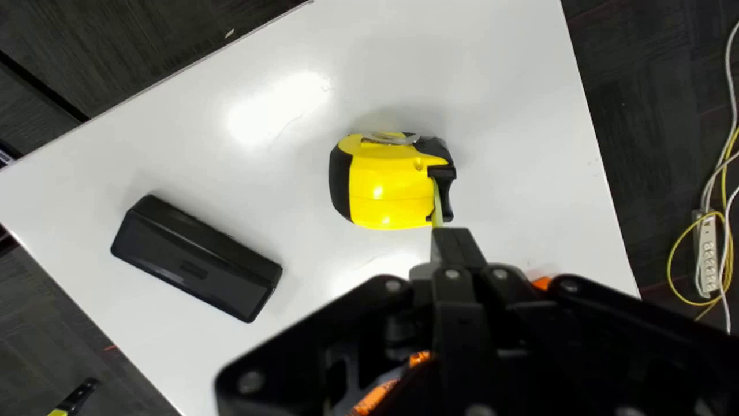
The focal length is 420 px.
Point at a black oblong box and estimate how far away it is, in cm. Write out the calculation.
Position in the image: (173, 246)
Endpoints: (123, 220), (270, 296)
Apparent size = sqrt((270 - 123)^2 + (296 - 220)^2) = 165 px
Real size ≈ 12.0 cm
Distance = focal length * real size / apparent size = 420 * 12.0 / 165 = 30.5 cm
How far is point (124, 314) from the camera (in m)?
0.385
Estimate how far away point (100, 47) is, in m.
1.285
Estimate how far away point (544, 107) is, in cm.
29.4
